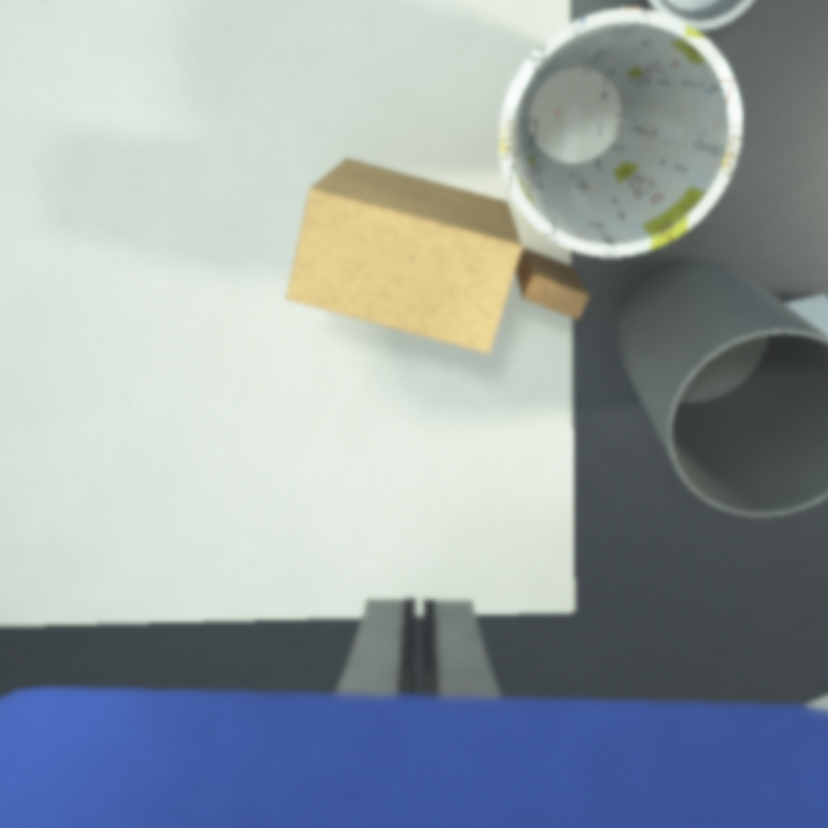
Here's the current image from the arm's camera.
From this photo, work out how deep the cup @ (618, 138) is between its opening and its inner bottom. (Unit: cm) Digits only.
13.1
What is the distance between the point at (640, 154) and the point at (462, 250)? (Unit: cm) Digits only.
11.3
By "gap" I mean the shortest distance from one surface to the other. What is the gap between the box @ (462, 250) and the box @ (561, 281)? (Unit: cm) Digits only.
1.4
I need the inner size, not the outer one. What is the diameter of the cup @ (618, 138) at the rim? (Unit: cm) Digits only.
7.8
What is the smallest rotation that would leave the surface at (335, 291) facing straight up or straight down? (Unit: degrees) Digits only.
0
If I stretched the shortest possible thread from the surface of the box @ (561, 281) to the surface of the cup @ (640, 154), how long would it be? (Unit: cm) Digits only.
3.4
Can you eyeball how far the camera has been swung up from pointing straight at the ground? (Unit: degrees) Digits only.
23
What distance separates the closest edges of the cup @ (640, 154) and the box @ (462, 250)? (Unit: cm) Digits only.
1.1
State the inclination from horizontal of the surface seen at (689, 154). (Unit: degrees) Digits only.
84
